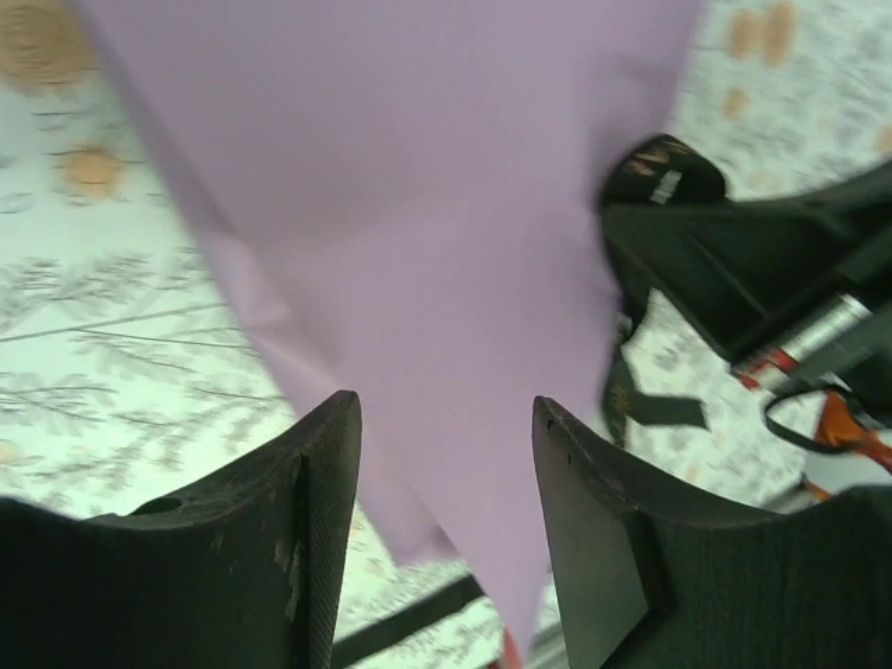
What's the along-axis gap between the gripper tips and the paper at (x=420, y=209)?
Options: 14.9 in | 2.5 in | 4.5 in | 8.2 in
Answer:
4.5 in
